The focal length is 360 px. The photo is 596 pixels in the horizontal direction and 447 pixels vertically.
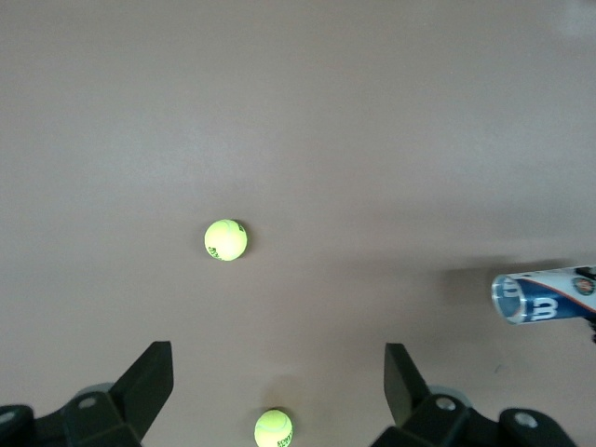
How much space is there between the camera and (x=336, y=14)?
0.580 m

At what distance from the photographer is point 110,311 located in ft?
2.132

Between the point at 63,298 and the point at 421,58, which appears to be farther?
the point at 63,298

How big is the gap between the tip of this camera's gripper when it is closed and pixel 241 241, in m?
0.445

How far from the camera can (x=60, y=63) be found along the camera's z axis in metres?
0.592

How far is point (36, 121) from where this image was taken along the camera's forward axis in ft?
1.985

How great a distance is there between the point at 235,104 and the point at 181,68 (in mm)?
106

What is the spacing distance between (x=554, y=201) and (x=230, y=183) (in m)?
0.560

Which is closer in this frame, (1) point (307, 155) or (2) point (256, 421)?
(1) point (307, 155)

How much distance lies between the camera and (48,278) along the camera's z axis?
642 mm

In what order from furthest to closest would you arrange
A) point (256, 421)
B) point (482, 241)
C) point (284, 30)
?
point (256, 421), point (482, 241), point (284, 30)

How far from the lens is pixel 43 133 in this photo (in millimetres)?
608

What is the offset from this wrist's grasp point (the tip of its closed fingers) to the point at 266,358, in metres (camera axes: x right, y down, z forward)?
(-0.052, 0.177, 0.496)

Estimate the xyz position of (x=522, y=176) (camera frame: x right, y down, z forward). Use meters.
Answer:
(0.380, -0.087, 0.613)

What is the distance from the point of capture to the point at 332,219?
625 millimetres

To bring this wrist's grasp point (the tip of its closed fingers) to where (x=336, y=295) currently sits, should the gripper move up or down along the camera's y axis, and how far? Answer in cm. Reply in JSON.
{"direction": "down", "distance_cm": 5.9}

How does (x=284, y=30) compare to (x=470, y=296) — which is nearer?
(x=284, y=30)

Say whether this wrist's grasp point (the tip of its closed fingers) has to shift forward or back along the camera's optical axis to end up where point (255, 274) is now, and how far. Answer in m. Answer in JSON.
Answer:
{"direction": "forward", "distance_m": 0.475}

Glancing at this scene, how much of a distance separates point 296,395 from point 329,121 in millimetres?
498

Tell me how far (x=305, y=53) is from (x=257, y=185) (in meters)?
0.231

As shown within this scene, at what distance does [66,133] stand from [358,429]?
0.746 metres

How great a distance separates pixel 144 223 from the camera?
2.060 ft

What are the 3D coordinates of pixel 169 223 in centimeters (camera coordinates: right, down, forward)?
(-23.0, -0.8, 62.7)

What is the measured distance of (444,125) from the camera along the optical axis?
23.72 inches

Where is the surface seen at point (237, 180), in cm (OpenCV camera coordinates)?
(-10.8, -8.1, 61.7)

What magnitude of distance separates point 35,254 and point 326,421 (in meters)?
0.610

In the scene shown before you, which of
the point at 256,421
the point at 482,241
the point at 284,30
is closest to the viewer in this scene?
the point at 284,30
